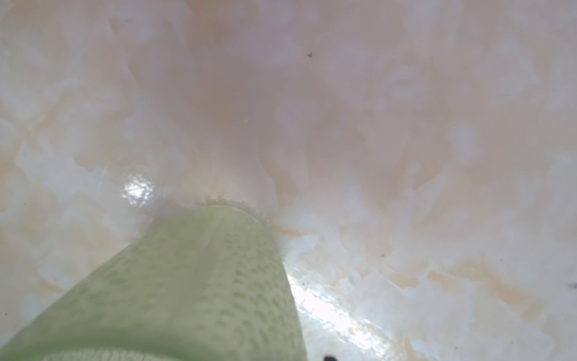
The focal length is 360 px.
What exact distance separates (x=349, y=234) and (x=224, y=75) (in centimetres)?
8.2

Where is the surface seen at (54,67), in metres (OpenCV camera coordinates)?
(-0.092, -0.041, 0.140)

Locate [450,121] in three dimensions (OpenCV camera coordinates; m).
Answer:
(0.067, -0.023, 0.146)

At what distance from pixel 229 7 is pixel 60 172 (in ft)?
0.312

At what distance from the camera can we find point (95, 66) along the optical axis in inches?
5.51

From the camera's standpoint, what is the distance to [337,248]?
16.0 centimetres

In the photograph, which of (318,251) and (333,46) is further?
(318,251)

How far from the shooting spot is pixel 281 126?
14.6 centimetres

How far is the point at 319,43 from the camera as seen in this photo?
138 mm

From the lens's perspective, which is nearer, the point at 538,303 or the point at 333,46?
the point at 333,46

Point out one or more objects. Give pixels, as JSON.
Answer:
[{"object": "pale green tumbler", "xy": [156, 325]}]

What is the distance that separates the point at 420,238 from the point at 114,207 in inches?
5.29

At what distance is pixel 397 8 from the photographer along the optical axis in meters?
0.135

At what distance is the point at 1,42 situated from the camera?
0.138 m

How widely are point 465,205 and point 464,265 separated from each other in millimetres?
27

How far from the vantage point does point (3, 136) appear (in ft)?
0.481

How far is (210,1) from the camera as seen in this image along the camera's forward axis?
0.135 meters
